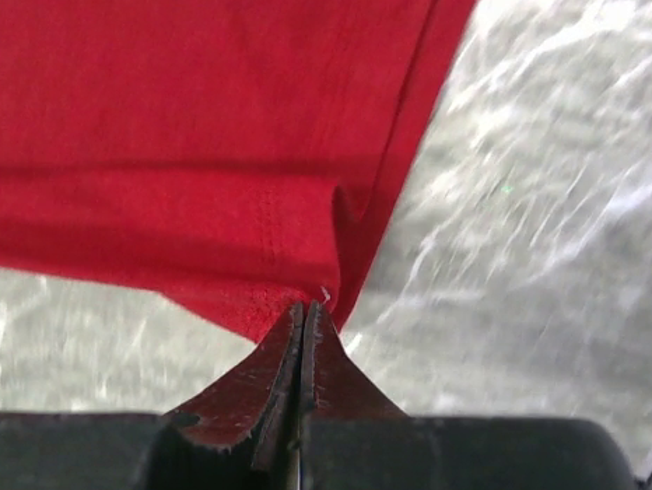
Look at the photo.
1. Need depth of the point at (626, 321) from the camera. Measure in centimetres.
About 19.0cm
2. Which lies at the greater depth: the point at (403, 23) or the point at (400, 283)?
The point at (400, 283)
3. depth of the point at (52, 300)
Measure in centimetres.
About 21.8cm
